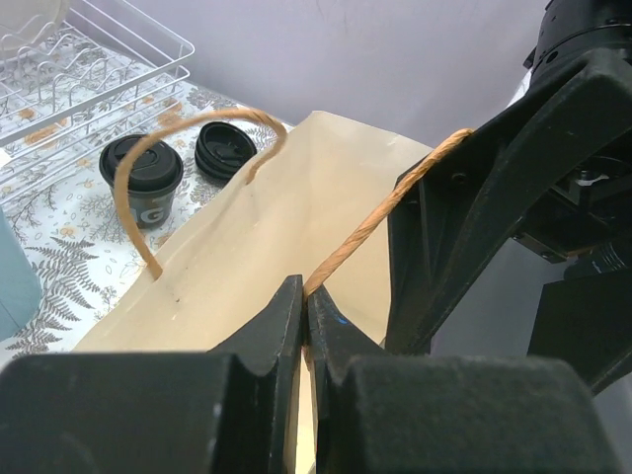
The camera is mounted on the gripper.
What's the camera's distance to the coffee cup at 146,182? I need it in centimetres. Roughly 42.2 centimetres from the viewpoint.
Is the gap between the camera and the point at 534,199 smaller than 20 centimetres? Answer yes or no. yes
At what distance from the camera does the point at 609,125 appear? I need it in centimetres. Approximately 10.4 centimetres.
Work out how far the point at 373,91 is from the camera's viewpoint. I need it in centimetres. Maybe 67.4 centimetres.
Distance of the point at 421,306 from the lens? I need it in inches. I'd say 5.8 inches.
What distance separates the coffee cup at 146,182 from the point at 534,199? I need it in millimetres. Approximately 392 millimetres.
